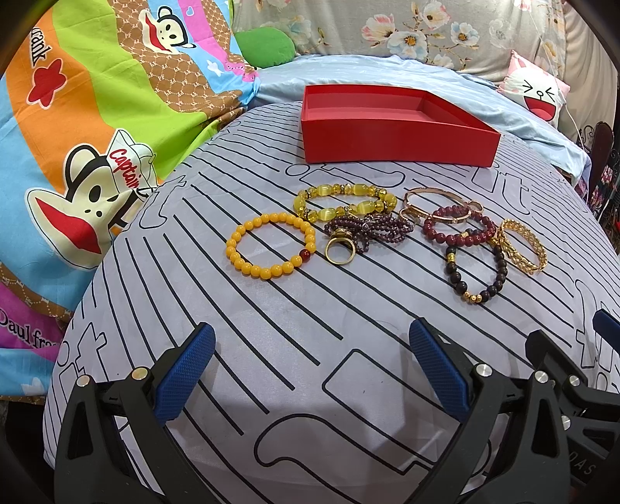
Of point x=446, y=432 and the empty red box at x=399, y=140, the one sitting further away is the empty red box at x=399, y=140.
